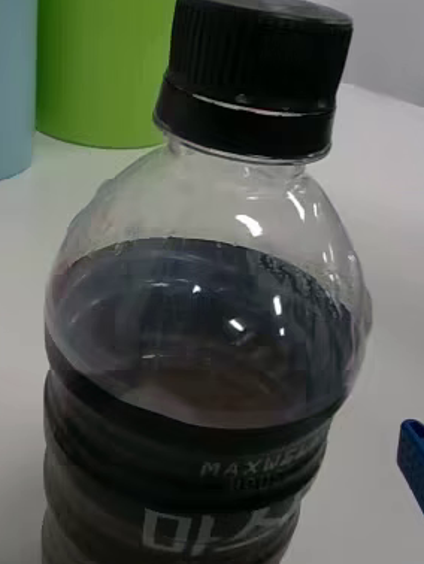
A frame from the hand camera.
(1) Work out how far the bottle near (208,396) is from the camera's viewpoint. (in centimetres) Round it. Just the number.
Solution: 10
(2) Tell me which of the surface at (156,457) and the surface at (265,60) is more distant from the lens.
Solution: surface at (156,457)
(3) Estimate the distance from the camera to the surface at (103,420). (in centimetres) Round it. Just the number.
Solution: 11
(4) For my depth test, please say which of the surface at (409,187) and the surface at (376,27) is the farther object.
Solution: surface at (376,27)
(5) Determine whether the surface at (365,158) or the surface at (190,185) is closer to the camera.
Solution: surface at (190,185)
